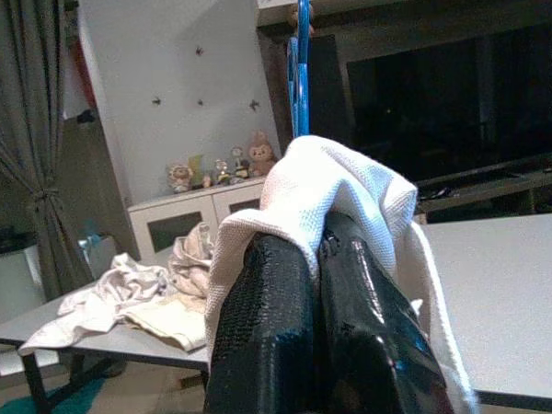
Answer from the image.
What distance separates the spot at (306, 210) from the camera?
8.3 centimeters
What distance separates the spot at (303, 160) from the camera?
10.5 centimeters
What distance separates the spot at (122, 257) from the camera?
92.1 centimeters
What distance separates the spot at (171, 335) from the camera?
61.9 centimeters
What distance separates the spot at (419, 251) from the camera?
10.6 centimeters
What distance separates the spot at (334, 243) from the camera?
7.6 centimeters
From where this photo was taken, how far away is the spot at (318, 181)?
9.4 centimeters
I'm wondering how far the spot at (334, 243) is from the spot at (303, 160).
3.5 centimeters
